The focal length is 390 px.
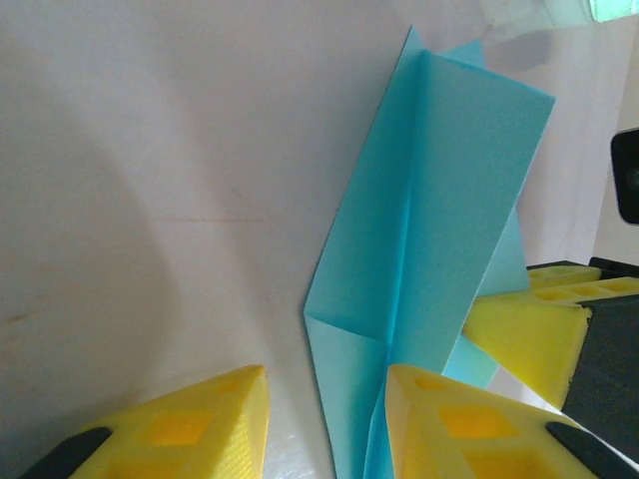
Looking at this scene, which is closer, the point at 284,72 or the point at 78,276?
the point at 78,276

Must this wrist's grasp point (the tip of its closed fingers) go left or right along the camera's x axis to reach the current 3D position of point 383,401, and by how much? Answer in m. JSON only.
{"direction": "right", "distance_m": 0.022}

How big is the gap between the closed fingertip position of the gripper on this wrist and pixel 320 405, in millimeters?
37

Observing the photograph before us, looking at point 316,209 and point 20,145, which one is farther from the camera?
point 316,209

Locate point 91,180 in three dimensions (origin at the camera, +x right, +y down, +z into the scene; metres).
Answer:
(-0.039, -0.010, 0.066)

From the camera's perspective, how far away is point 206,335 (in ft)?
0.290

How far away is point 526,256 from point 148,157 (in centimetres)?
28.7

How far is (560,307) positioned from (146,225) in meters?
0.125

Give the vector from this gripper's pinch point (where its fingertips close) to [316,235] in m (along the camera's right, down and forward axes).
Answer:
(-0.003, -0.036, 0.017)

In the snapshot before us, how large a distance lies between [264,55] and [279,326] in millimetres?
67

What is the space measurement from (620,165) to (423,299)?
11.3cm

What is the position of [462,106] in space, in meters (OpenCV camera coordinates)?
(0.044, -0.041, 0.121)

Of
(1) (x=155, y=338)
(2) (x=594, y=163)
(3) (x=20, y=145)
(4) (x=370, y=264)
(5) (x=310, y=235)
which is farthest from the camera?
(2) (x=594, y=163)

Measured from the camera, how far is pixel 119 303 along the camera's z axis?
0.072 meters

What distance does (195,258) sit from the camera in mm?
83

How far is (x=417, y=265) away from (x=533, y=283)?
0.060m

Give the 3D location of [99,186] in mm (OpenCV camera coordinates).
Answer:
(-38, -9, 67)

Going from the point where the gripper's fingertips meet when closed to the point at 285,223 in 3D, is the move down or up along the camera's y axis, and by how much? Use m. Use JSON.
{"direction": "up", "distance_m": 0.039}

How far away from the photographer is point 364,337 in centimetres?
13.4

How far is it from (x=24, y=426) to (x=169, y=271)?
0.034 metres

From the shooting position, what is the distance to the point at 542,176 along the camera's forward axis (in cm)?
29.0

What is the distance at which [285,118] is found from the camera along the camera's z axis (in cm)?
9.6

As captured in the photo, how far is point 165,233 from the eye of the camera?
0.077 m

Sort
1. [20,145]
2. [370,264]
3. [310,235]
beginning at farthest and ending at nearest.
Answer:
[370,264] → [310,235] → [20,145]

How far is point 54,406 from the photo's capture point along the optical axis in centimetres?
6.7

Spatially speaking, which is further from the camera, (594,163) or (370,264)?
(594,163)

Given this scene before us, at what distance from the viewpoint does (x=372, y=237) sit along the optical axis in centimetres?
12.9
